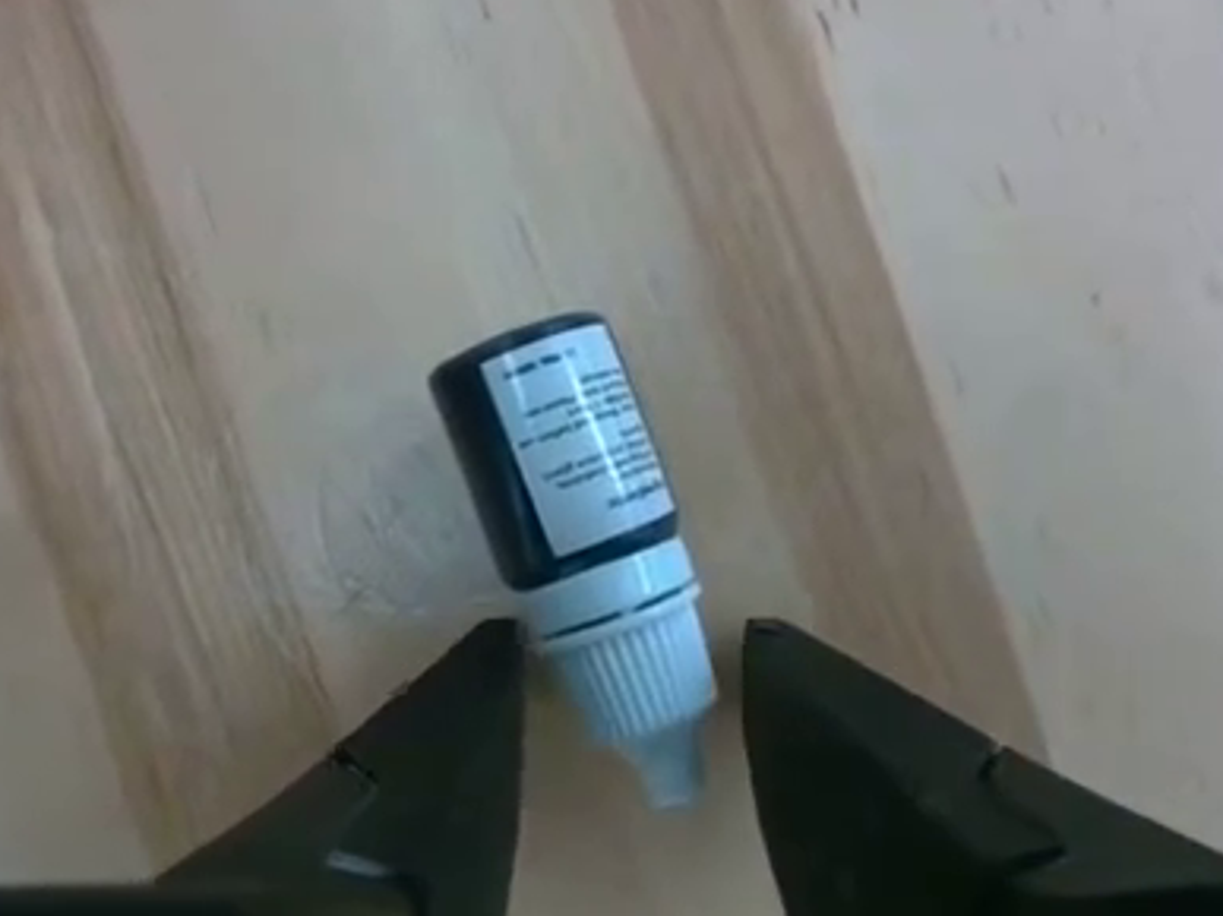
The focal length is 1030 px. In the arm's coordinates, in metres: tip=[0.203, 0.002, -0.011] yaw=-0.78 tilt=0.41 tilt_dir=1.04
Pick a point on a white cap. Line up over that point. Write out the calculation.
White cap: at (617, 633)
Going straight down, the gripper lands at: (653, 676)
Error right in the image ≈ -0.004 m
Error up in the image ≈ 0.005 m
Image right, in the arm's axes = (cos(yaw), sin(yaw)) = (cos(-0.78), sin(-0.78)) = (0.711, -0.703)
Image up, in the arm's axes = (-sin(yaw), cos(yaw)) = (0.703, 0.711)
Move = error right × image right + error up × image up = -0.004 × (0.711, -0.703) + 0.005 × (0.703, 0.711) = (0.001, 0.006) m
Target = tip + move = (0.203, 0.002) + (0.001, 0.006) = (0.204, 0.008) m
Distance to move = √(0.001² + 0.006²) = 0.006 m
Lined up to begin with (within 0.02 m)? 0.006 < 0.02, so yes
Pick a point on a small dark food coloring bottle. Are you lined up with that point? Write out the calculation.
Small dark food coloring bottle: at (535, 396)
Going straight down, the gripper lands at: (653, 676)
Error right in the image ≈ -0.010 m
Error up in the image ≈ 0.028 m
Image right, in the arm's axes = (cos(yaw), sin(yaw)) = (cos(-0.78), sin(-0.78)) = (0.711, -0.703)
Image up, in the arm's axes = (-sin(yaw), cos(yaw)) = (0.703, 0.711)
Move = error right × image right + error up × image up = -0.010 × (0.711, -0.703) + 0.028 × (0.703, 0.711) = (0.013, 0.027) m
Target = tip + move = (0.203, 0.002) + (0.013, 0.027) = (0.216, 0.029) m
Distance to move = √(0.013² + 0.027²) = 0.030 m
Lined up (within 0.02 m)? 0.030 ≥ 0.02, so no
